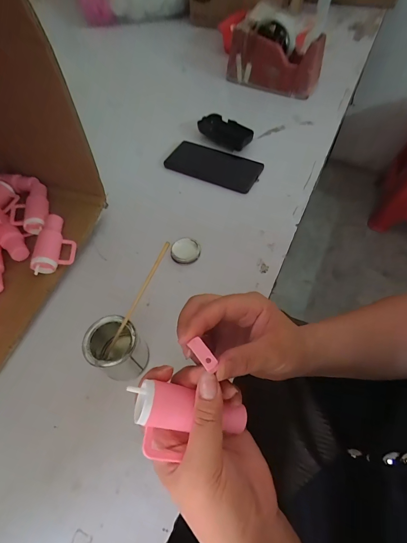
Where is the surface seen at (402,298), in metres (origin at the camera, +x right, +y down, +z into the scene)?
(0.239, 0.033, 0.340)

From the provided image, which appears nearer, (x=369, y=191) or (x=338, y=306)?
(x=338, y=306)

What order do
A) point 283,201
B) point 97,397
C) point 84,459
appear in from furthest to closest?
point 283,201 > point 97,397 > point 84,459

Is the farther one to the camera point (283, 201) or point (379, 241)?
point (379, 241)

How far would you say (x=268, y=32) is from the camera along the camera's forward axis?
0.579 meters

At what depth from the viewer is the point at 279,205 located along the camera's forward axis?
436mm

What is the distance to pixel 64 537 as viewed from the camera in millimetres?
242

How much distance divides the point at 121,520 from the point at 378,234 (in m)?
1.340

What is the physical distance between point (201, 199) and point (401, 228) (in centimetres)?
110.6

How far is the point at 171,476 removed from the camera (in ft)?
0.624

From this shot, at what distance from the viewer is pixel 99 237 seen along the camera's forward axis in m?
0.413

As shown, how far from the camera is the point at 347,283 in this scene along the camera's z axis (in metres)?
1.121

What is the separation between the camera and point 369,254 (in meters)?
1.199

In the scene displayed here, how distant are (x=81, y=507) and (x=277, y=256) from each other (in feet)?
1.115

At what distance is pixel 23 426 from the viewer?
292 millimetres

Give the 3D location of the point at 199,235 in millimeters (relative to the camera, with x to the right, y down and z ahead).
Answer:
(-7, -64, 505)

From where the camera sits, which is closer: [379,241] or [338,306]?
[338,306]

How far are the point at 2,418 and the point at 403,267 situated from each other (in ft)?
4.490

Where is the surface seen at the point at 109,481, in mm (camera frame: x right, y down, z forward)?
(-88, 197, 265)

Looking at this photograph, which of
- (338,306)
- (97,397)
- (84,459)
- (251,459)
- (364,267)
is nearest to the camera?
(251,459)

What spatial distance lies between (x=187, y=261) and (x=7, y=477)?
0.950 feet

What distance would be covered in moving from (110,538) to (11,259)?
0.325 m

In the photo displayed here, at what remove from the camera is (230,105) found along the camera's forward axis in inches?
27.54
